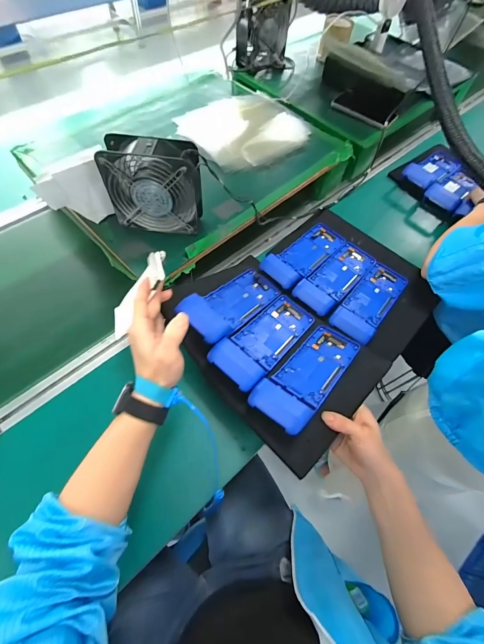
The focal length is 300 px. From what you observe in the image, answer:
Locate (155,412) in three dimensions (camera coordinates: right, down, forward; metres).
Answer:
(-0.111, 0.116, 0.385)

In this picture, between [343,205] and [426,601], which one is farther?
[343,205]

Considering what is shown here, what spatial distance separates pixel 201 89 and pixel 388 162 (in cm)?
58.6

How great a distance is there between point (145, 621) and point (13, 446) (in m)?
0.353

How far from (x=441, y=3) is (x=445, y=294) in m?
1.257

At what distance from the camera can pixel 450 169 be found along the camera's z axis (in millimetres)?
856

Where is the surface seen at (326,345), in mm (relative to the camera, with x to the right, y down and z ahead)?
(148, 41, 522)

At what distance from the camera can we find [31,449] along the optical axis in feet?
1.638

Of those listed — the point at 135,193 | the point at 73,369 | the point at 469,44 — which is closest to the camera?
the point at 135,193

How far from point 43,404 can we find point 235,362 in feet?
1.185

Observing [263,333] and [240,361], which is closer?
[240,361]

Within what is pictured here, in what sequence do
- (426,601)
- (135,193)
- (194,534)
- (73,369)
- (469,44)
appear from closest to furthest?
(426,601)
(135,193)
(73,369)
(194,534)
(469,44)

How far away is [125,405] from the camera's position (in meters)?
0.370

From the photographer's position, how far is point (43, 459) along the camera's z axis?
0.501 metres

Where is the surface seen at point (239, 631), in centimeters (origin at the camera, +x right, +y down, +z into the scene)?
(-0.4, 49.0, 47.4)

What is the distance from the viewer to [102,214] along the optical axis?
578mm

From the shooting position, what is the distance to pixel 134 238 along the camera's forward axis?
22.22 inches

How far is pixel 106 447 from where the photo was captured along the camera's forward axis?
34.7 centimetres

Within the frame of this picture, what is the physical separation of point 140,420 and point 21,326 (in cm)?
48.8

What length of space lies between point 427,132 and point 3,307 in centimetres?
131.1

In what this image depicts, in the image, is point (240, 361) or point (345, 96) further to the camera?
point (345, 96)

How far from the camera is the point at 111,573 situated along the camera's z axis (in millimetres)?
309

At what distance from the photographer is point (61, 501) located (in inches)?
12.46
